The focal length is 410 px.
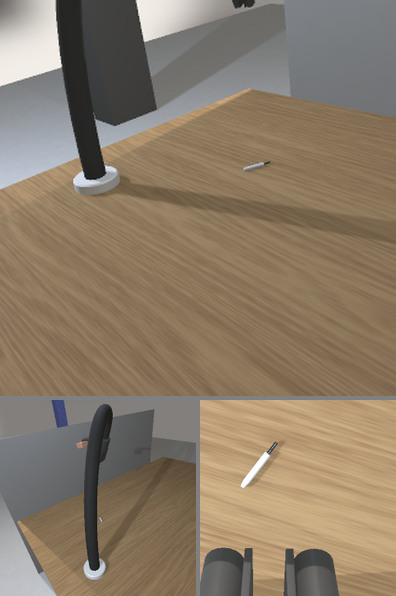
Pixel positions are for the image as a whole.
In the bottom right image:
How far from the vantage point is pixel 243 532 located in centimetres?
42.0

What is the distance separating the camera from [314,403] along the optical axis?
0.399 meters

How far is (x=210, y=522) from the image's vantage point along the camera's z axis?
0.415 meters

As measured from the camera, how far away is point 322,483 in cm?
41.7

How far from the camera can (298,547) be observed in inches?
16.88

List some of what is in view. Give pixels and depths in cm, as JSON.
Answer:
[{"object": "plug", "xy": [257, 466], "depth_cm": 40.1}]

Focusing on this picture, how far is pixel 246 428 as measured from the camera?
0.399m

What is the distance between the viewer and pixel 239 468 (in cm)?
40.6
